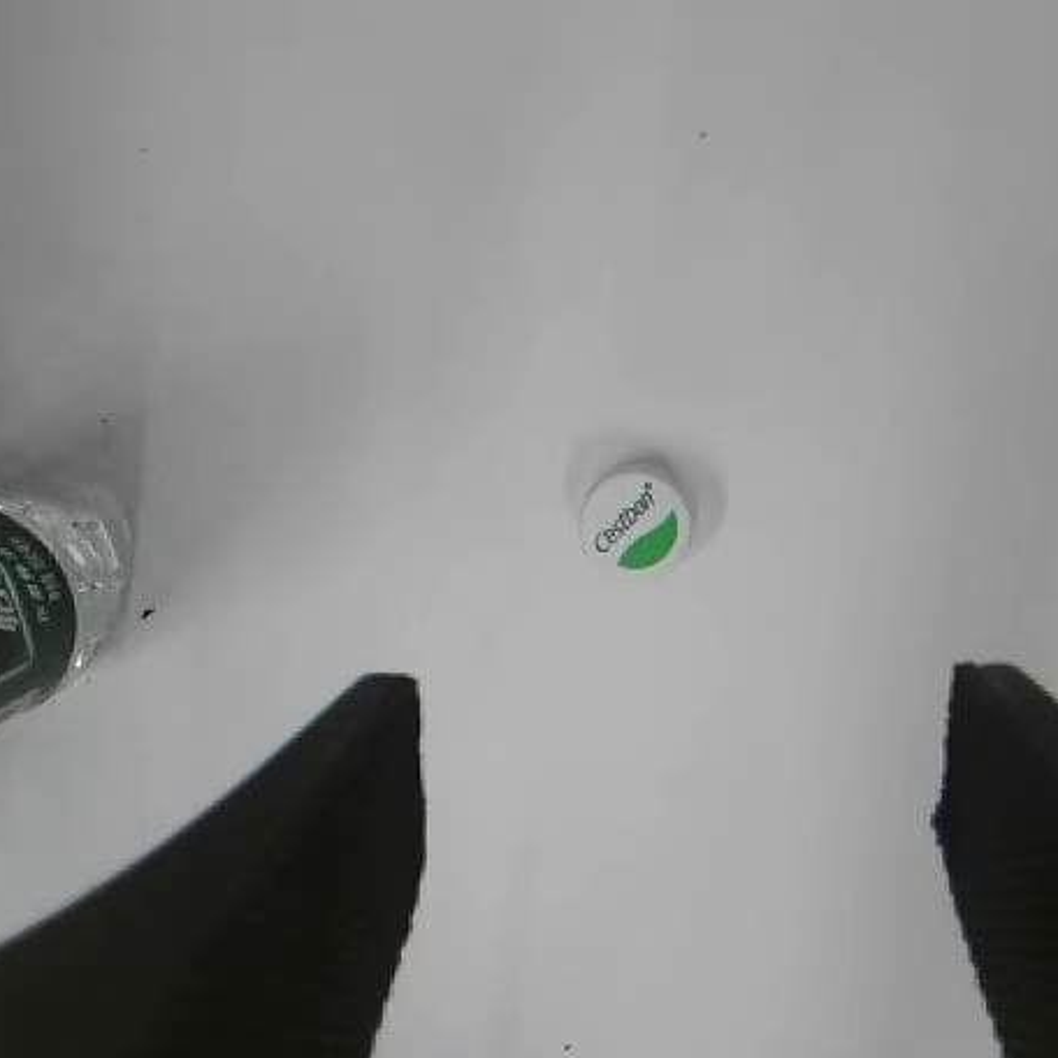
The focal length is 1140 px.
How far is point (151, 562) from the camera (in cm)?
32.6
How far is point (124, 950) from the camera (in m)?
0.071
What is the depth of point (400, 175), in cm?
30.3
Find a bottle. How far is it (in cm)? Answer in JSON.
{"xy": [38, 567], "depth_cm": 29.1}
